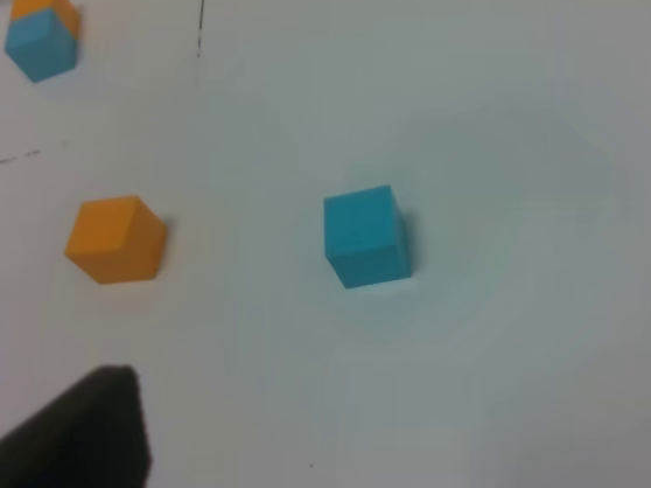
### From the wrist camera, does the orange cube at pixel 114,238 show up left or right of the gripper?
left

### How far would my fingertips travel in a straight line to get to the cyan cube at pixel 368,234? Report lengths in millimeters. Digits only.
246

### Distance the end effector must still advance to draw even with the orange cube at pixel 114,238? Report lengths in millimeters. Digits only.
283

